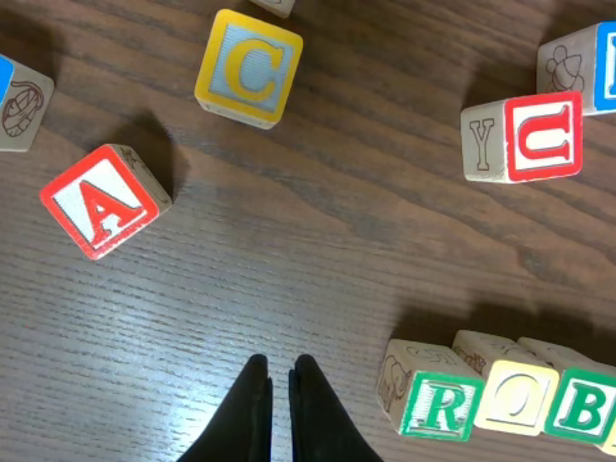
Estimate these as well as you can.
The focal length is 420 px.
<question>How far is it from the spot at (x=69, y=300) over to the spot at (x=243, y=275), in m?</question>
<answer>About 0.072 metres.</answer>
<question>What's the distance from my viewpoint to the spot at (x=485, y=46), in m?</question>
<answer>About 0.178 metres.</answer>
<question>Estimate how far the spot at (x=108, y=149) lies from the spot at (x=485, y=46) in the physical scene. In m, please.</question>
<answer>About 0.154 metres.</answer>
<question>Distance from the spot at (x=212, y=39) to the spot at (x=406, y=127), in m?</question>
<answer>About 0.087 metres.</answer>
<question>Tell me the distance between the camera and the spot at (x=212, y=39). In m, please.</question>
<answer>About 0.131 metres.</answer>
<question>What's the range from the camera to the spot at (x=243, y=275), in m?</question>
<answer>About 0.176 metres.</answer>
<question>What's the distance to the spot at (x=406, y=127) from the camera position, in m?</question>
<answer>About 0.177 metres.</answer>
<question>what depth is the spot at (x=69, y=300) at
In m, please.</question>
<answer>About 0.165 metres.</answer>
